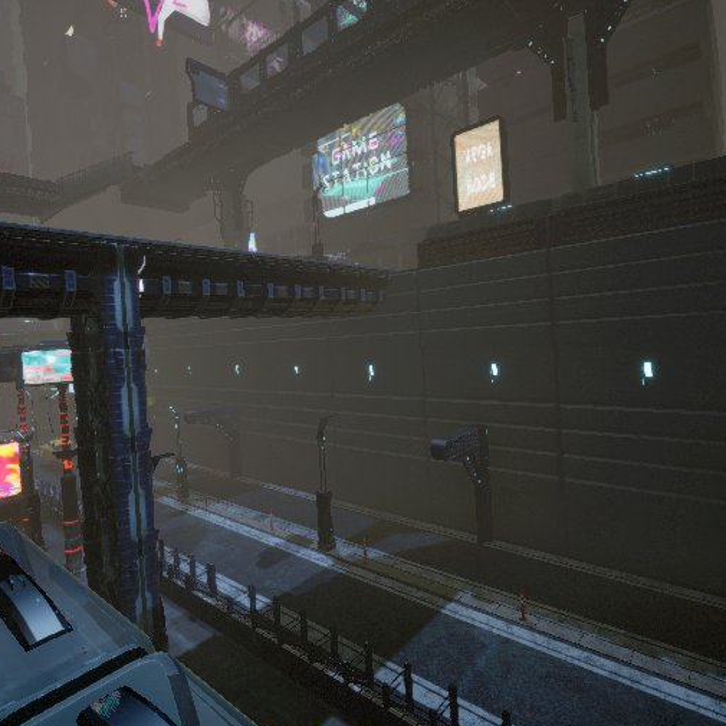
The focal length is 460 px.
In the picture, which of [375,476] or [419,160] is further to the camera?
[419,160]

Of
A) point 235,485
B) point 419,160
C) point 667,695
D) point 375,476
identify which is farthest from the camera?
point 419,160

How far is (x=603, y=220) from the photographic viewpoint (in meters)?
16.7

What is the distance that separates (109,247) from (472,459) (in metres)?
15.0

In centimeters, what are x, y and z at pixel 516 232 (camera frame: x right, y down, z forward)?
(634, -544, 1894)

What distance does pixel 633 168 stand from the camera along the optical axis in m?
24.8

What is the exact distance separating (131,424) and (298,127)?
24.3 meters

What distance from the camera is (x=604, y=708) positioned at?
1125 cm

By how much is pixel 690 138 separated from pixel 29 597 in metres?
30.7

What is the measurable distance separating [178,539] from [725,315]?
2336 centimetres

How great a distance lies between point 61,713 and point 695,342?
58.9 feet

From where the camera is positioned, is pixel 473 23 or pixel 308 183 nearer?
pixel 473 23

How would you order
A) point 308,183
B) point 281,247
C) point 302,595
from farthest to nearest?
point 281,247, point 308,183, point 302,595

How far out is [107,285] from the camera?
12566 mm

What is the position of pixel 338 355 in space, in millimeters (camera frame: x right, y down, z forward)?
(-1365, -443, 25245)

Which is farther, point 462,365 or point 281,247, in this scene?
point 281,247

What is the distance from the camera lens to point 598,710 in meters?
11.2

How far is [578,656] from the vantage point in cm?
1297

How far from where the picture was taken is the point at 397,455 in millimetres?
23019

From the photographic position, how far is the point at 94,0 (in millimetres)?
72072

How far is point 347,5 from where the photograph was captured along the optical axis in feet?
82.5

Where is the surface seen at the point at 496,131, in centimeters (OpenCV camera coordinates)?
(857, -1491, 2913)

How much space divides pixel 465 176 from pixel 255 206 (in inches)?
1138
